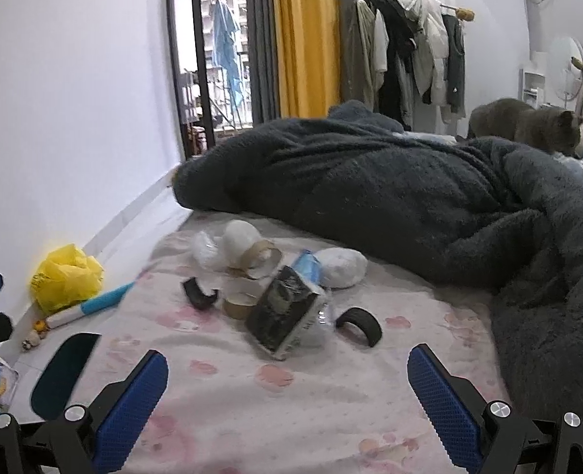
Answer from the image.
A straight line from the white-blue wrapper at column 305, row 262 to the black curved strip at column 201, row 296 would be 12.3 centimetres long.
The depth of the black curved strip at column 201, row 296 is 32.0 centimetres.
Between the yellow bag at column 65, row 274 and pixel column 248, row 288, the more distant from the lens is the yellow bag at column 65, row 274.
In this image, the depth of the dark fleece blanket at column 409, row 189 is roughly 37.3 centimetres.
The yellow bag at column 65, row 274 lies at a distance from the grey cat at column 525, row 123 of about 150.9 centimetres.
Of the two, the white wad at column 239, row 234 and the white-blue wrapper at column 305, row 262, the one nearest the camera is the white-blue wrapper.
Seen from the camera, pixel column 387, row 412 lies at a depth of 19.7 centimetres.
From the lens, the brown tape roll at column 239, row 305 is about 29.0 centimetres away.
